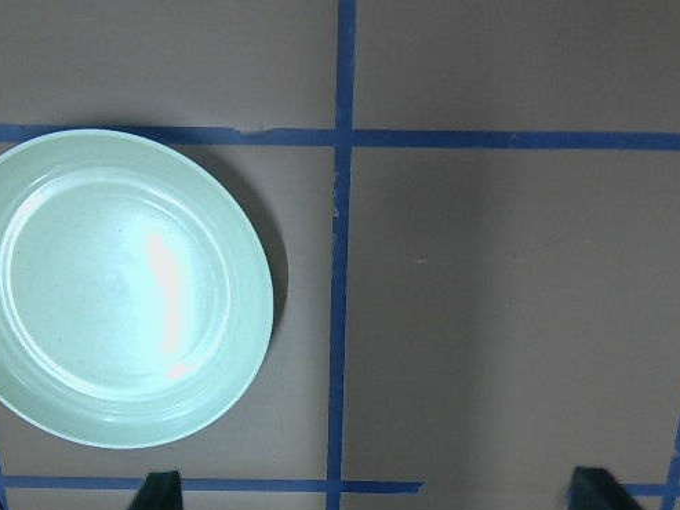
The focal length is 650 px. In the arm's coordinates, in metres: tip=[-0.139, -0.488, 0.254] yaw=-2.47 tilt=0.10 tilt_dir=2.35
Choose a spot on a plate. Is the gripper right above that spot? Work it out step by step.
Plate: pixel (106, 281)
Spot straight below the gripper: (350, 266)
Offset right in the image ≈ -0.150 m
Offset up in the image ≈ -0.006 m
Image right, in the arm's axes = (cos(yaw), sin(yaw)) = (cos(-2.47), sin(-2.47)) = (-0.783, -0.622)
Image up, in the arm's axes = (-sin(yaw), cos(yaw)) = (0.622, -0.783)
Move = offset right * image right + offset up * image up = -0.150 * (-0.783, -0.622) + (-0.006) * (0.622, -0.783) = (0.114, 0.098) m
Goal = tip + move = (-0.139, -0.488) + (0.114, 0.098) = (-0.025, -0.390) m
Distance to move = sqrt(0.114^2 + 0.098^2) = 0.150 m
Lined up (within 0.02 m)? 0.150 >= 0.02, so no
